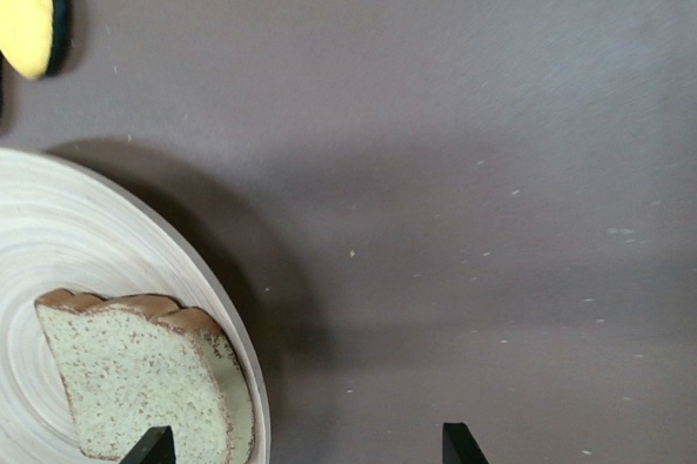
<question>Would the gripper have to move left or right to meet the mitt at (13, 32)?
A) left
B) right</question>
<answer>A</answer>
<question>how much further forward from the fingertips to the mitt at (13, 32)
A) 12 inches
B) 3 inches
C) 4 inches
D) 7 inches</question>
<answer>C</answer>
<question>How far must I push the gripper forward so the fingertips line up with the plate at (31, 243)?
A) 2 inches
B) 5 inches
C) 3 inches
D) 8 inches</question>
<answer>B</answer>
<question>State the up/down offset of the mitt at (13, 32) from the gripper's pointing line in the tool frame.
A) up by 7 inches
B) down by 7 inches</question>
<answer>A</answer>
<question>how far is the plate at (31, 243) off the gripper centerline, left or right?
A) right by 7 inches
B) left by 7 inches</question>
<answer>B</answer>
